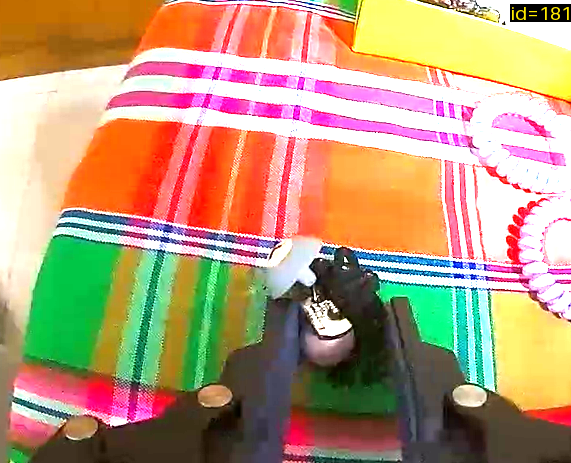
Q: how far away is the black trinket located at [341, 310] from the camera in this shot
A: around 4.7 inches
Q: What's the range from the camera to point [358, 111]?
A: around 6.8 inches
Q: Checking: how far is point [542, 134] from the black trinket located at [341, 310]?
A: around 5.2 inches
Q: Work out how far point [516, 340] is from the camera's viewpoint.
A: around 5.1 inches
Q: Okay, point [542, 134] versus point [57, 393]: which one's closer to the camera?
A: point [57, 393]
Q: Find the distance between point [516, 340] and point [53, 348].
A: around 5.8 inches
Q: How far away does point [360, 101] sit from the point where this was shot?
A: around 6.9 inches
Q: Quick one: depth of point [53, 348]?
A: around 4.8 inches
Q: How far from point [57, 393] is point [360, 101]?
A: around 6.1 inches
